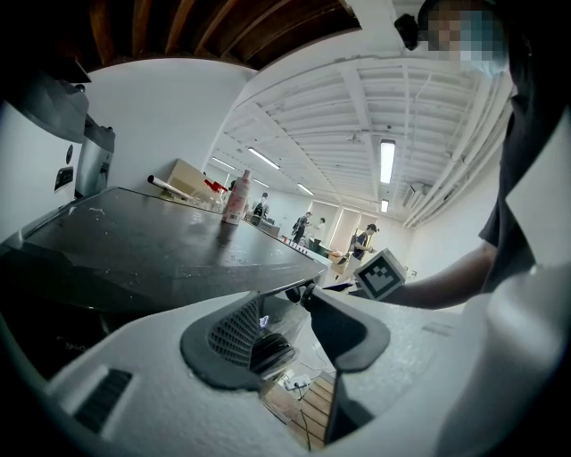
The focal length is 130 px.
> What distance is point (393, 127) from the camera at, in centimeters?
132.4 cm or so.
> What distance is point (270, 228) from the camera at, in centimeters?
463.3 cm or so.
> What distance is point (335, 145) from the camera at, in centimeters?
240.5 cm or so.
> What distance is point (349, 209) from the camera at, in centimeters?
438.6 cm or so.
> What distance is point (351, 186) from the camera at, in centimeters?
402.8 cm or so.
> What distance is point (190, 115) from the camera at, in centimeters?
92.6 cm or so.
